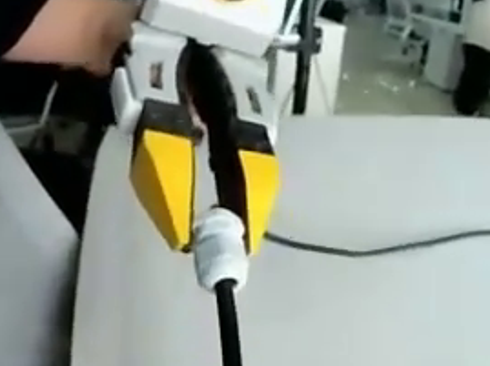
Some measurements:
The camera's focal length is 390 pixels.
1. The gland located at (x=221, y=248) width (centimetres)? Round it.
Best guess: 2 cm.
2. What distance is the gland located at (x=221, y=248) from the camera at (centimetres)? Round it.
Roughly 14 cm from the viewpoint.
